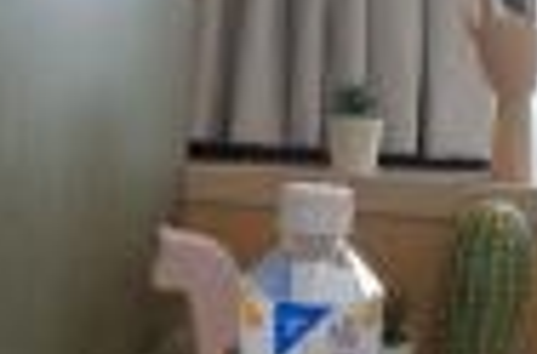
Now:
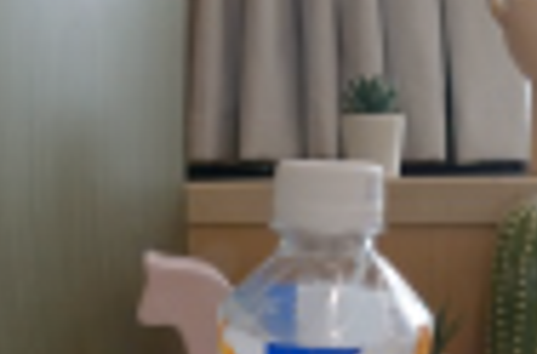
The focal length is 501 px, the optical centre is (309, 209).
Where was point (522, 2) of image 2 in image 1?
[497, 24]
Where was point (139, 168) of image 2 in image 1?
[151, 152]
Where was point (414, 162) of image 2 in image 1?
[388, 155]
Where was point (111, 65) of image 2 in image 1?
[134, 61]
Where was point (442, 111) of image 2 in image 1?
[416, 111]
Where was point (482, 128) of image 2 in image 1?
[451, 128]
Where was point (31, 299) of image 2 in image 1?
[63, 264]
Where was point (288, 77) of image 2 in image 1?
[278, 69]
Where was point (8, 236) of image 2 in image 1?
[48, 210]
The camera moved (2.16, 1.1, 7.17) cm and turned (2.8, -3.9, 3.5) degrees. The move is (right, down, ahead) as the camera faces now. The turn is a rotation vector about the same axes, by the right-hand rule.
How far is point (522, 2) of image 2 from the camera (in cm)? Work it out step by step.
Match in image 1: (497, 24)
Lens distortion: too large to triangulate
Depth by eye ≈ 48.5 cm
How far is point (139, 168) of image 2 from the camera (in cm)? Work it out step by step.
Match in image 1: (151, 152)
Lens distortion: too large to triangulate
Depth by eye ≈ 42.5 cm
